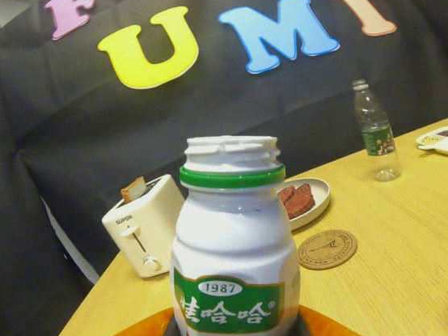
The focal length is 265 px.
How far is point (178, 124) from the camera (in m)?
0.713
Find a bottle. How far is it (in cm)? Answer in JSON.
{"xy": [234, 267], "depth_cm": 8.8}
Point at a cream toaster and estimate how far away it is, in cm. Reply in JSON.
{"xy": [143, 231], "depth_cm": 42.8}
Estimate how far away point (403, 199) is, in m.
0.364
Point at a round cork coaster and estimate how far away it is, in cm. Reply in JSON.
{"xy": [327, 248], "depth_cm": 32.9}
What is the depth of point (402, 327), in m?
0.169
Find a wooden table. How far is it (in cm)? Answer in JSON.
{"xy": [418, 267], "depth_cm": 22.4}
